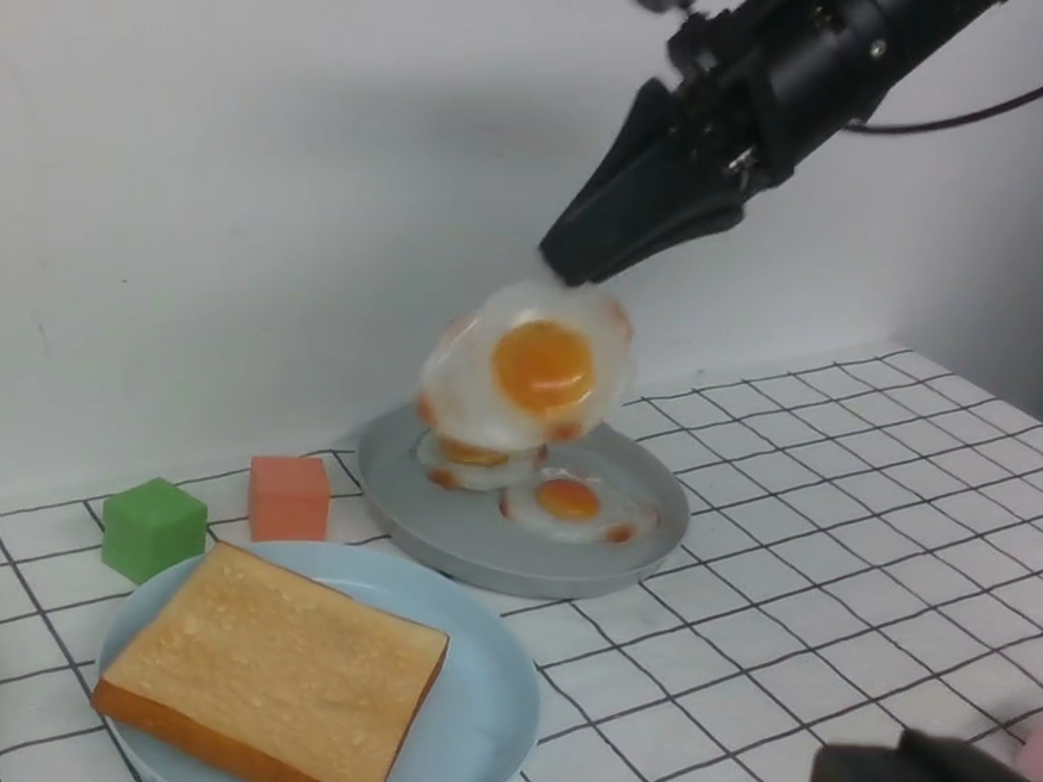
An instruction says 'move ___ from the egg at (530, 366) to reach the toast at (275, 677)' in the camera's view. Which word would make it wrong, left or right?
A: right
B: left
A

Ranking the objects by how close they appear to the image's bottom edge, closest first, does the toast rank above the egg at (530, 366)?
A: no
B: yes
B

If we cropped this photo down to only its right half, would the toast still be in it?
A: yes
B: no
B

